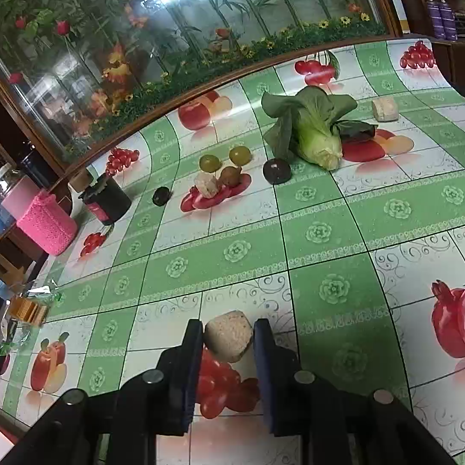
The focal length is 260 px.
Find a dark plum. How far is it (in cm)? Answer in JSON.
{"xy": [278, 171], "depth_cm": 23.9}
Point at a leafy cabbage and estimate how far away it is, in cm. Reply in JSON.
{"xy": [308, 124], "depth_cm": 22.2}
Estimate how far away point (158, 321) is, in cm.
20.3
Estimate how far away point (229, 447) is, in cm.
12.1
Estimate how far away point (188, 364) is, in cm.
8.3
